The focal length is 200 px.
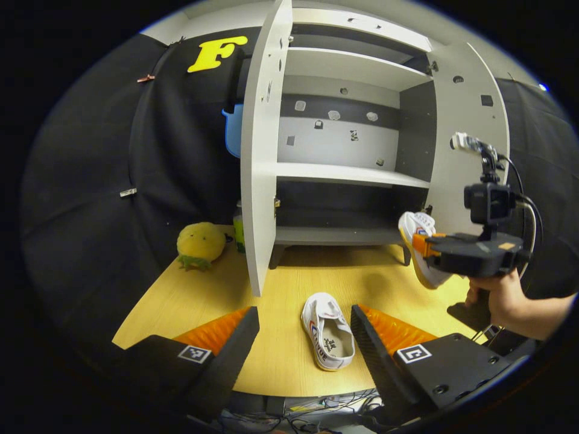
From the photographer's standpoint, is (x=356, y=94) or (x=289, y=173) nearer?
(x=289, y=173)

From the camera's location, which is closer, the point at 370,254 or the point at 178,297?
the point at 178,297

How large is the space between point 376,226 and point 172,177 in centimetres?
91.4

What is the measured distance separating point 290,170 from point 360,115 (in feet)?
1.51

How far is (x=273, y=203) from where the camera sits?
437 mm

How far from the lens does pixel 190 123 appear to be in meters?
0.70

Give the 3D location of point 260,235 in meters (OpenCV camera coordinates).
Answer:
(-0.045, 0.032, 0.295)

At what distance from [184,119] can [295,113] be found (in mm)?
516

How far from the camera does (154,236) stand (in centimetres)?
81.5

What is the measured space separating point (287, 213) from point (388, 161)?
485 millimetres

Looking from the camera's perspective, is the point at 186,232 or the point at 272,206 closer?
the point at 272,206

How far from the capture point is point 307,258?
60.7 cm

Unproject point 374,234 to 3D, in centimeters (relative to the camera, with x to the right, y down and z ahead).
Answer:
(25.5, 5.9, 54.0)

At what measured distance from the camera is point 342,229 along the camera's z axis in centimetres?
57.2

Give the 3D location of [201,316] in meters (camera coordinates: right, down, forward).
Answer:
(-0.205, 0.253, 0.350)

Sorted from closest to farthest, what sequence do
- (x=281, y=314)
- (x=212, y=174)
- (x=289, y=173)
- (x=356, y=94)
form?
(x=281, y=314) < (x=289, y=173) < (x=356, y=94) < (x=212, y=174)

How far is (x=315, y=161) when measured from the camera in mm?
731

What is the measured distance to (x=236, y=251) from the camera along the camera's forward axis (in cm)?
63.0

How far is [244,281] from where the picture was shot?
0.49 meters

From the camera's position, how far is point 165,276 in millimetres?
456

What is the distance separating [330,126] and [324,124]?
1.08 inches

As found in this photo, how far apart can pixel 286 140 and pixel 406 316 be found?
0.78 m

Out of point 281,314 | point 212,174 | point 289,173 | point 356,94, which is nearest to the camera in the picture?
point 281,314
